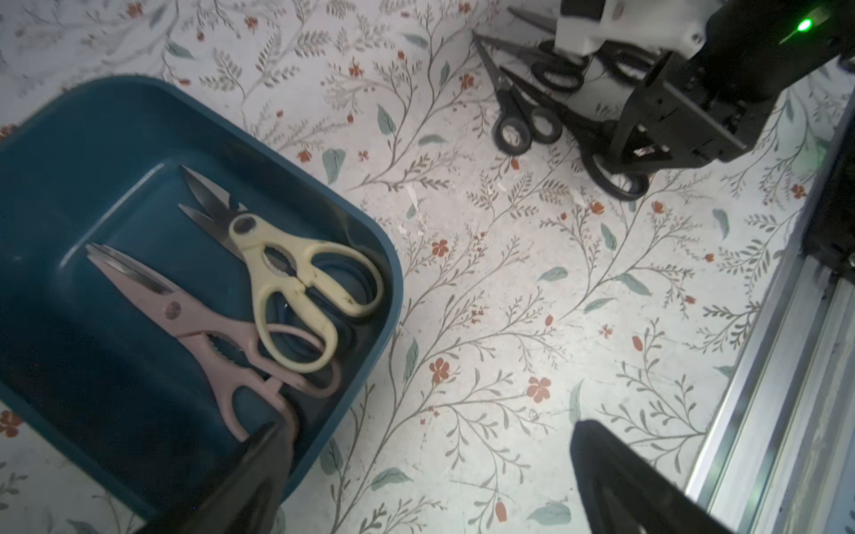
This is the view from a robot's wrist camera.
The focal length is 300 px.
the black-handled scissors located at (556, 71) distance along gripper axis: 0.29 metres.
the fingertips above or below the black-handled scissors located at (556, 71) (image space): Below.
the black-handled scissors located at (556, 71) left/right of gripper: Right.
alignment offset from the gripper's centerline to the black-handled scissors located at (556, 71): Right: 0.13 metres, then up: 0.12 metres.
